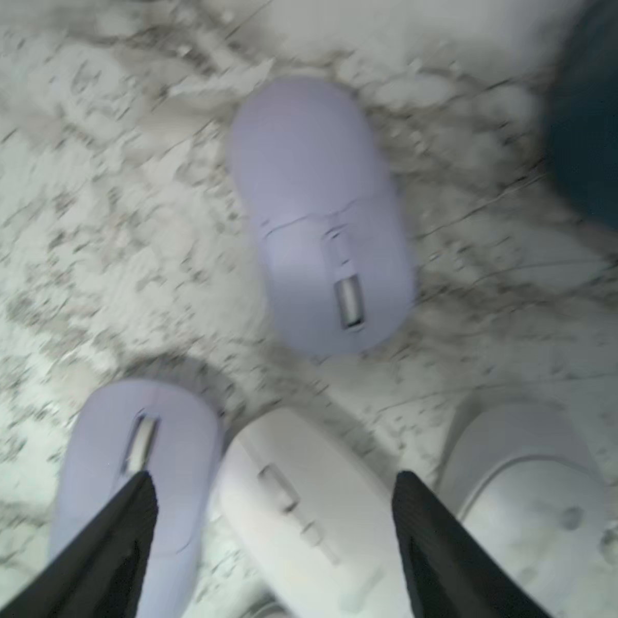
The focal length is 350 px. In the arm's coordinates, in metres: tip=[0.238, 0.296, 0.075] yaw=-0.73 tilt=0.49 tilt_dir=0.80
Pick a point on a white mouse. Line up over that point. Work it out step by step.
White mouse: pixel (299, 514)
Going straight down, the gripper lands at: (279, 439)
Offset right in the image ~ 0.008 m
Offset up in the image ~ -0.025 m
Image right, in the arm's axes = (cos(yaw), sin(yaw)) = (cos(-0.73), sin(-0.73)) = (0.745, -0.667)
Image up, in the arm's axes = (-sin(yaw), cos(yaw)) = (0.667, 0.745)
Move = offset right * image right + offset up * image up = 0.008 * (0.745, -0.667) + (-0.025) * (0.667, 0.745) = (-0.011, -0.024) m
Target = tip + move = (0.238, 0.296) + (-0.011, -0.024) = (0.227, 0.272) m
Distance to move = sqrt((-0.011)**2 + (-0.024)**2) = 0.026 m
Lined up to begin with (within 0.02 m)? 0.026 >= 0.02, so no
